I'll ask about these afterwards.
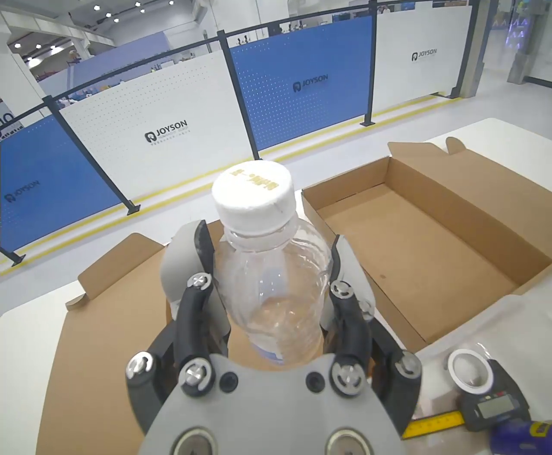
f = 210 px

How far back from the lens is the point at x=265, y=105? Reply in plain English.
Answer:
The camera's distance to the point at x=265, y=105 comes out to 2.08 m.
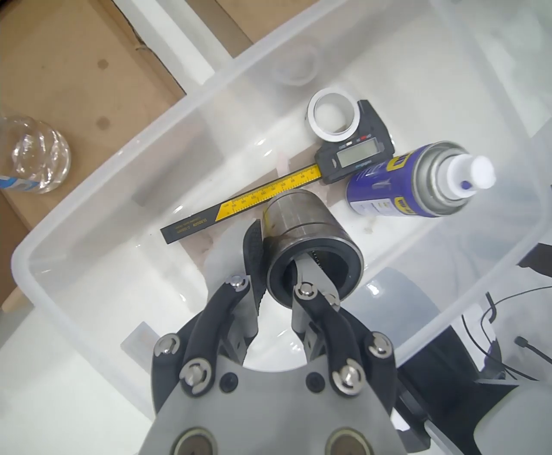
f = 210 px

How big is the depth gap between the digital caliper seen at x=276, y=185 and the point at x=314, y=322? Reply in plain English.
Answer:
Compared with the point at x=314, y=322, the digital caliper seen at x=276, y=185 is farther from the lens by 0.11 m.
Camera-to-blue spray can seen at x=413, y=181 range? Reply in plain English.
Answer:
The camera's distance to the blue spray can seen at x=413, y=181 comes out to 0.11 m.
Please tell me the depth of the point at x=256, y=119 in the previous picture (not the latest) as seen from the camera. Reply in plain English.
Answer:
Measured from the camera, the point at x=256, y=119 in the previous picture (not the latest) is 2.15 m away.
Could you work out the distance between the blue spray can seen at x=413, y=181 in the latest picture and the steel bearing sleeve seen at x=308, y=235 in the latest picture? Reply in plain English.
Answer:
distance from the blue spray can seen at x=413, y=181 in the latest picture to the steel bearing sleeve seen at x=308, y=235 in the latest picture is roughly 0.07 m
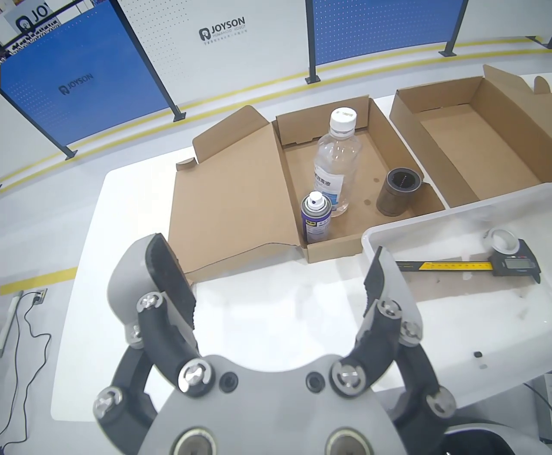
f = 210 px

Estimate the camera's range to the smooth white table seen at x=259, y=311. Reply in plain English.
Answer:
The distance from the camera to the smooth white table seen at x=259, y=311 is 0.34 m.
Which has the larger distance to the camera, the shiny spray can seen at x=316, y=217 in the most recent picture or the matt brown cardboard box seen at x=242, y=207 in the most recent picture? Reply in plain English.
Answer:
Between the shiny spray can seen at x=316, y=217 in the most recent picture and the matt brown cardboard box seen at x=242, y=207 in the most recent picture, the one lying at greater depth is the matt brown cardboard box.
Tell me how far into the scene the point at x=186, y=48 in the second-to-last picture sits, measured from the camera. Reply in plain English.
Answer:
The range from the camera to the point at x=186, y=48 in the second-to-last picture is 0.19 m.
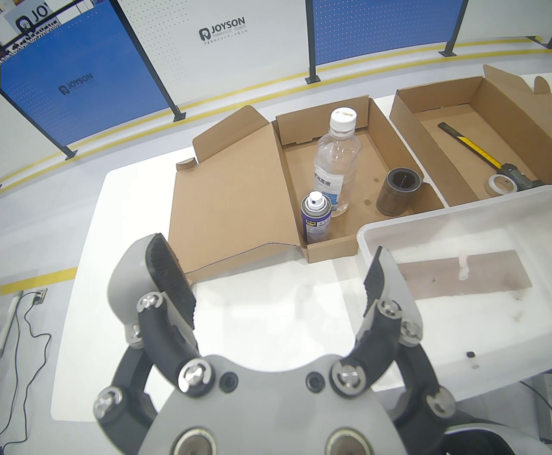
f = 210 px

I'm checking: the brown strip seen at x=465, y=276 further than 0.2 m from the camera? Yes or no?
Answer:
Yes.
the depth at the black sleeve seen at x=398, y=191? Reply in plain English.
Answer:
The camera is separated from the black sleeve seen at x=398, y=191 by 0.31 m.
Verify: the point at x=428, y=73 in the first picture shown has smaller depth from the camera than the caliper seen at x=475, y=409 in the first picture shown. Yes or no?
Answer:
No.
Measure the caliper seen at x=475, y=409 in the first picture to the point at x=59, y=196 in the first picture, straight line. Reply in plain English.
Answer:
The caliper seen at x=475, y=409 in the first picture and the point at x=59, y=196 in the first picture are 3.05 m apart.
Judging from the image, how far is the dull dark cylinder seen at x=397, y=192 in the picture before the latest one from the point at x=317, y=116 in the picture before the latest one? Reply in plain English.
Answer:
From the dull dark cylinder seen at x=397, y=192 in the picture before the latest one to the point at x=317, y=116 in the picture before the latest one it is 0.25 m.
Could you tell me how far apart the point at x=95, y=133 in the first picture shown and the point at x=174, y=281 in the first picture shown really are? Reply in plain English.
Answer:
Measured in 3D, the distance from the point at x=95, y=133 in the first picture shown to the point at x=174, y=281 in the first picture shown is 2.45 m.
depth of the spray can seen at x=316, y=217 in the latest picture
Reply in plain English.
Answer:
The scene depth at the spray can seen at x=316, y=217 in the latest picture is 0.29 m.
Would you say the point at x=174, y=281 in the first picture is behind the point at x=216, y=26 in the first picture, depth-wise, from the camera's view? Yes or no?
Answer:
No.
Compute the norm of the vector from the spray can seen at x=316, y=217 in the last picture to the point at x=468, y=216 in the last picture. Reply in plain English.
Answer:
Measured in 3D, the distance from the spray can seen at x=316, y=217 in the last picture to the point at x=468, y=216 in the last picture is 0.21 m.
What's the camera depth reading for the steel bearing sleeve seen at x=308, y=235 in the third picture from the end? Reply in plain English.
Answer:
Measured from the camera, the steel bearing sleeve seen at x=308, y=235 in the third picture from the end is 0.11 m away.
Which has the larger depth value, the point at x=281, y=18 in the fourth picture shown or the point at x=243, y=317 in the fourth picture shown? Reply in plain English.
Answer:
Given the point at x=281, y=18 in the fourth picture shown and the point at x=243, y=317 in the fourth picture shown, the farther one from the lens is the point at x=281, y=18 in the fourth picture shown.
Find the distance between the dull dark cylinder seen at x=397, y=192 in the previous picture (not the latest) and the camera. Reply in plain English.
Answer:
From the lens, the dull dark cylinder seen at x=397, y=192 in the previous picture (not the latest) is about 0.31 m away.
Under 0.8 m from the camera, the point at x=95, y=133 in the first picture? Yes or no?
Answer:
No.
